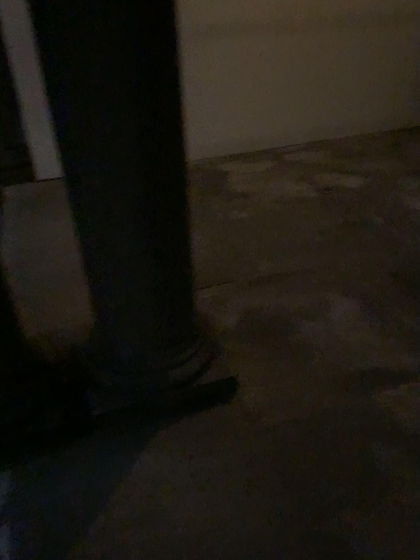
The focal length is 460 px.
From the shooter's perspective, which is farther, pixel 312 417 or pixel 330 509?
pixel 312 417

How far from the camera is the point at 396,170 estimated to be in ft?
13.0

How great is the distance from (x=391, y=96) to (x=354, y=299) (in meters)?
3.17

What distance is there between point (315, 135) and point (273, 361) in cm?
332

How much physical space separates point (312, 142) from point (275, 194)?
4.40 ft

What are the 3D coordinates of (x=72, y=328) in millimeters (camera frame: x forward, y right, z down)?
(2254, -666, 264)

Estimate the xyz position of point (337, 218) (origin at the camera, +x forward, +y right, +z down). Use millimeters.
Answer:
(3275, 903, -390)

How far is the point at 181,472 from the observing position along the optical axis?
1.62 metres

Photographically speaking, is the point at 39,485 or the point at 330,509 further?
the point at 39,485

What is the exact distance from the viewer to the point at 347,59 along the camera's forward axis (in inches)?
175

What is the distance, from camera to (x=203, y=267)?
9.05 feet

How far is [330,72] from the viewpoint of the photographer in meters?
4.48

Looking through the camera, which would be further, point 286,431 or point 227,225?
point 227,225

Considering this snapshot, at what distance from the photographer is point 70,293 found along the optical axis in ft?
8.20

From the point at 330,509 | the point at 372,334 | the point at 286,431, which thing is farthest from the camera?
the point at 372,334

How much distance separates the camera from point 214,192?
3789 mm

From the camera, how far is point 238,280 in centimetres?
265

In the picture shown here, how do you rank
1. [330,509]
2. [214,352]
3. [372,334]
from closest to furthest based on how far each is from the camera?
[330,509]
[214,352]
[372,334]

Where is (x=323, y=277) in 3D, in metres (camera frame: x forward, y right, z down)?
(2.64, 0.65, 0.02)

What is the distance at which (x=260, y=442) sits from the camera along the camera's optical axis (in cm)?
172

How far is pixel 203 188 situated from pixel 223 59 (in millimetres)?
1210

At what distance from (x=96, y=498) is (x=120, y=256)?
0.82 m

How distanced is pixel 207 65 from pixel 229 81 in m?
0.27
